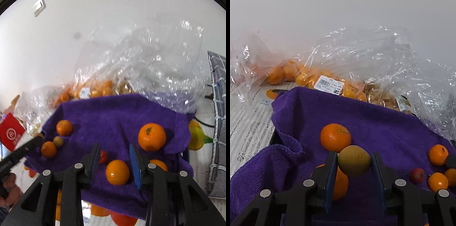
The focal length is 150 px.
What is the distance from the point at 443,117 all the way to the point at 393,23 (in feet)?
0.966

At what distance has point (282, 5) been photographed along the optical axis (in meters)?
0.286

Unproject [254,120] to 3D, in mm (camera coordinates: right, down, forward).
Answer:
(-137, 10, 195)

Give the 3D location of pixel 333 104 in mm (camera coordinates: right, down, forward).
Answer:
(-16, -15, 253)

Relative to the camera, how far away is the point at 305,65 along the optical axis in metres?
0.315

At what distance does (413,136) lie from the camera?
0.284 m

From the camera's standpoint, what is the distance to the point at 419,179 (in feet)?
0.564

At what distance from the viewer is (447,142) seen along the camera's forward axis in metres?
0.256

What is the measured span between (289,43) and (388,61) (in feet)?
0.891

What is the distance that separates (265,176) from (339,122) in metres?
0.161

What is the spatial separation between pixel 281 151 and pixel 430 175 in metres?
0.225

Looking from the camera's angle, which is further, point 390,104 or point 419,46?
point 419,46

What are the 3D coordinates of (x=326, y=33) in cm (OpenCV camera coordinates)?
(-4.7, -21.4, 34.8)

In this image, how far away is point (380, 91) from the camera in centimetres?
33.6

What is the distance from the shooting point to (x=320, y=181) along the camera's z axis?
3.13 inches

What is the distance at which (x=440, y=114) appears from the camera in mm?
308

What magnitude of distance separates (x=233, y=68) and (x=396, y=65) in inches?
14.42

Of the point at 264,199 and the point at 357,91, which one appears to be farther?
the point at 357,91

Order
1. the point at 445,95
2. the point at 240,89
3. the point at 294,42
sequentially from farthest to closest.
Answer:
the point at 294,42 > the point at 445,95 > the point at 240,89

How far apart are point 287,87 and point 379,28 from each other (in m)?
0.236

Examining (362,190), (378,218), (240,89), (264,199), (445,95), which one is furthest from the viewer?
(445,95)

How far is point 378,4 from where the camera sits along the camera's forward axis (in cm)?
30.7
